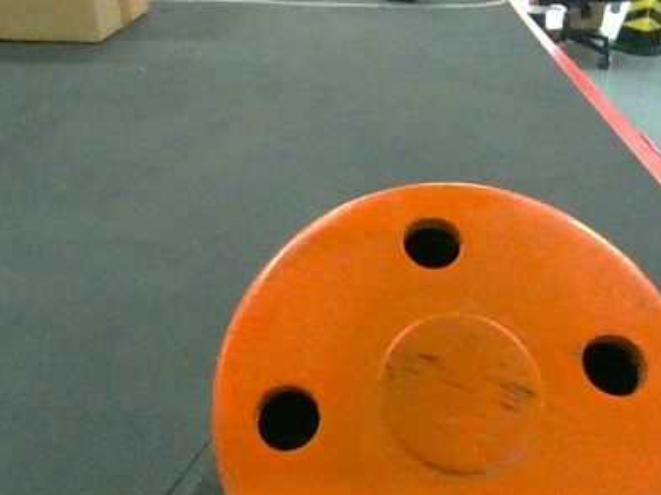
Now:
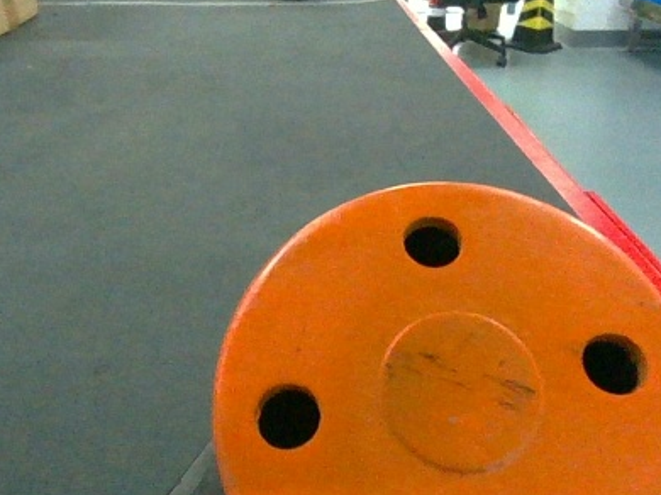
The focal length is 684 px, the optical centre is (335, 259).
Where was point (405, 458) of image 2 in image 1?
moved
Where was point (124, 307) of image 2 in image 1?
hidden
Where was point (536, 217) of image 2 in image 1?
on the gripper
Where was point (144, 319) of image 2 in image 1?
hidden
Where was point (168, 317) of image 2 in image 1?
hidden
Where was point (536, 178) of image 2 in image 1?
out of view
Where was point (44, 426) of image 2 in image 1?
[168, 485]
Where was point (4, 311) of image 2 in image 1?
[124, 344]
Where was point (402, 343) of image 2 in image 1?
moved
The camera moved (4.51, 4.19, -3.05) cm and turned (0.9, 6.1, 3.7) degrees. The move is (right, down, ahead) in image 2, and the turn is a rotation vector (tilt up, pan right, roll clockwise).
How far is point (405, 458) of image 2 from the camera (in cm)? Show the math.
Match in image 1: it moved, so can't triangulate
Depth by eye ≈ 6.5 cm
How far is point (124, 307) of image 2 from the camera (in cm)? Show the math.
Match in image 1: hidden, so can't triangulate
Depth by eye ≈ 49.9 cm
